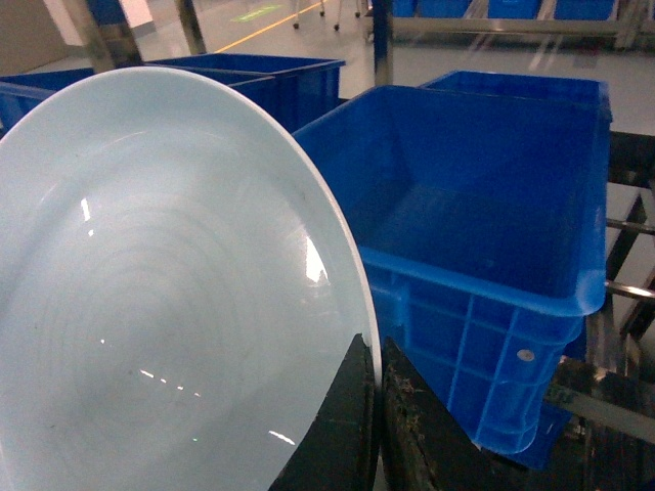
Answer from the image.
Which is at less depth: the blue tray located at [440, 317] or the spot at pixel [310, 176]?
spot at pixel [310, 176]
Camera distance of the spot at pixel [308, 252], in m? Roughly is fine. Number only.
0.11
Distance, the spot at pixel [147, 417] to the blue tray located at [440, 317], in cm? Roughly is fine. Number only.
20
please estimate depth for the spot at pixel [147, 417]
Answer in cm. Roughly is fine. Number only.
13
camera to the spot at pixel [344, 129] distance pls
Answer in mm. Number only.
591
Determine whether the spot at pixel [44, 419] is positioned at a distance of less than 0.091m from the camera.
no
